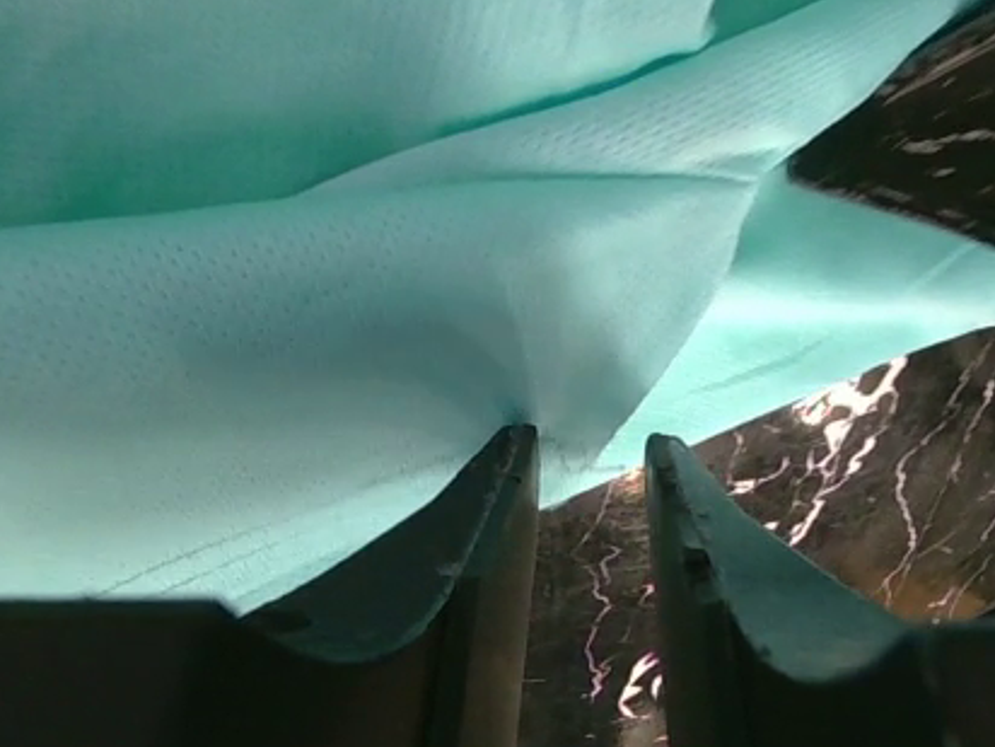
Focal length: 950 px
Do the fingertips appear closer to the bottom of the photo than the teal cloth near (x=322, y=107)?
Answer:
yes
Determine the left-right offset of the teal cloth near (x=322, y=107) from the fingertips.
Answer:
3 cm to the left
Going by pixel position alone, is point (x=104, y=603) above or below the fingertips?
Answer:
below
